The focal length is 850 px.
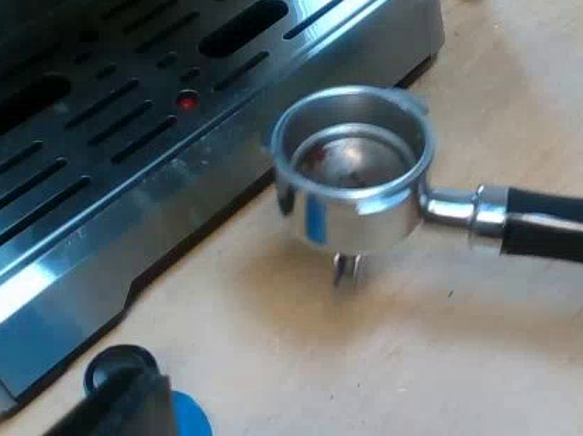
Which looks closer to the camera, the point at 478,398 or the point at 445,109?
the point at 478,398

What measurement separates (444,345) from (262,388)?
0.274ft

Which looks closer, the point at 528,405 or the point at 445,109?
the point at 528,405

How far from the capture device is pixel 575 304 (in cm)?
39.1

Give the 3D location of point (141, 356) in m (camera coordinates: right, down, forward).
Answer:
(-0.052, 0.048, 0.302)

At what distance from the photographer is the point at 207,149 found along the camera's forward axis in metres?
0.39

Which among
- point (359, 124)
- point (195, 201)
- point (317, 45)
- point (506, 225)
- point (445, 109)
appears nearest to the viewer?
point (506, 225)

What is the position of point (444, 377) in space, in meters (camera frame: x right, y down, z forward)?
(0.067, 0.070, 0.369)

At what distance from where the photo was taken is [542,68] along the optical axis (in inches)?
19.52

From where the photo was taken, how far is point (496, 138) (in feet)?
1.51

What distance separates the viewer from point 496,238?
0.31m

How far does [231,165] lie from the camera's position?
0.39m

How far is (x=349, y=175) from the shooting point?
1.087 feet

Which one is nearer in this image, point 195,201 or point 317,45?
point 195,201

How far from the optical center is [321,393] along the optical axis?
14.45 inches

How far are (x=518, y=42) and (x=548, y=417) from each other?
247mm

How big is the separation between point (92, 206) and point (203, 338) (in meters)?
0.08

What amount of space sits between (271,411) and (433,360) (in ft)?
0.24

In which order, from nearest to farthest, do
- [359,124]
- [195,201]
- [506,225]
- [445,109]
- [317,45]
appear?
[506,225], [359,124], [195,201], [317,45], [445,109]

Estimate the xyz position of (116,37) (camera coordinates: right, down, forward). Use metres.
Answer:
(-0.086, -0.089, 0.432)

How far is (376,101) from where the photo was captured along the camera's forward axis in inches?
13.19

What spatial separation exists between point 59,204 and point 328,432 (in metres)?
0.15

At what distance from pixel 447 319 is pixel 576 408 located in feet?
0.22
